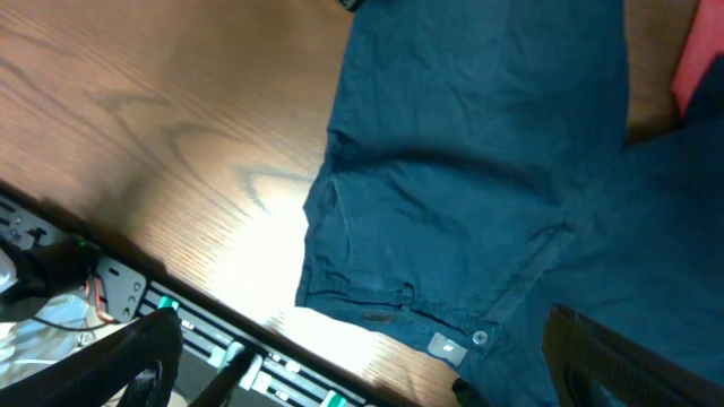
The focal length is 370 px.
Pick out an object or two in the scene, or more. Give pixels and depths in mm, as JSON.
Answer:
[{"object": "garment", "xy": [475, 147], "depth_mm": 395}]

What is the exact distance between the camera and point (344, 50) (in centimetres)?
42.2

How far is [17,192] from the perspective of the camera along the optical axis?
496 mm

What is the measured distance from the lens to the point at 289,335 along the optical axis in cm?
45.9

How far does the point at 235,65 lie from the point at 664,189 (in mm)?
471

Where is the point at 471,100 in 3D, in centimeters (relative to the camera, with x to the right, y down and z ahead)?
(12.2, -11.0, 39.7)

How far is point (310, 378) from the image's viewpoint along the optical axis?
43.9 cm

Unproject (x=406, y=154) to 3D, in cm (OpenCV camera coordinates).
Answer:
(5.4, -5.3, 41.1)

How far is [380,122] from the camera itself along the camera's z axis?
0.415 meters

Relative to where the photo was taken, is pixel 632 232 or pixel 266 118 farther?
pixel 266 118

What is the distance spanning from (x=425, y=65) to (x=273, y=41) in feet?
0.598

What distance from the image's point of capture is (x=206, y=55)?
44.6 cm

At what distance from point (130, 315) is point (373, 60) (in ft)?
1.404

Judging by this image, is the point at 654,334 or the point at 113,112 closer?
the point at 654,334

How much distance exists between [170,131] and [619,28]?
516mm

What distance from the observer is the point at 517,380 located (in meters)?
0.403

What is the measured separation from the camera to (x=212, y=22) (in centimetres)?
44.2
